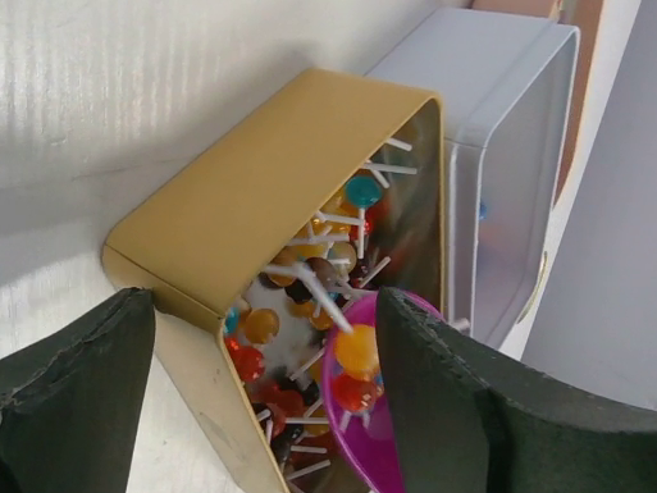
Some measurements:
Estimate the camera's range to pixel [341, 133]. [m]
Roughly 0.17 meters from the viewpoint.
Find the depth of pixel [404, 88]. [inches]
7 inches.
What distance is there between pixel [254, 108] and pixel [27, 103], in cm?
They're about 8 centimeters apart.
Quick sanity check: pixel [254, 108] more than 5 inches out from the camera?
yes
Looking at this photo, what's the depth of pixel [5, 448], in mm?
The camera is 64 millimeters from pixel [5, 448].
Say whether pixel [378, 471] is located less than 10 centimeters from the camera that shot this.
no
